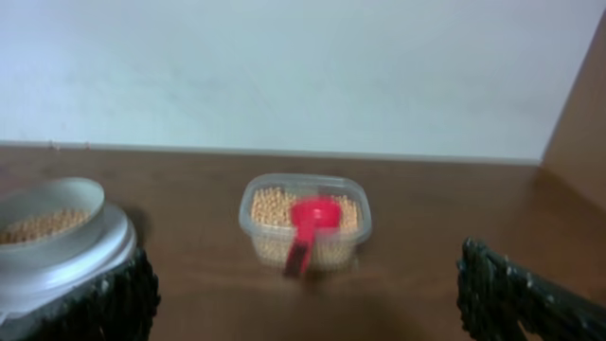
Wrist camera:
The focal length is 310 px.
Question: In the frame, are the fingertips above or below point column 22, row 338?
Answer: In the frame, the fingertips are above point column 22, row 338.

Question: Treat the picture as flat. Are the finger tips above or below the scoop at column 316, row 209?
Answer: In the picture, the finger tips are below the scoop at column 316, row 209.

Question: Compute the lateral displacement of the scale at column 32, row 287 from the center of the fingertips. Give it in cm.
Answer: Something like 27.0 cm left.

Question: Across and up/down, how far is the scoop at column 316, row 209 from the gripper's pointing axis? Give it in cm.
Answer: You'd move 1.9 cm right and 13.4 cm down.

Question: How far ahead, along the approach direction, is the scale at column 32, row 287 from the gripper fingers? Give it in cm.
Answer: About 15.5 cm.

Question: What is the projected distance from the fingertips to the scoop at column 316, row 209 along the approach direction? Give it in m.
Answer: Still 0.255 m.

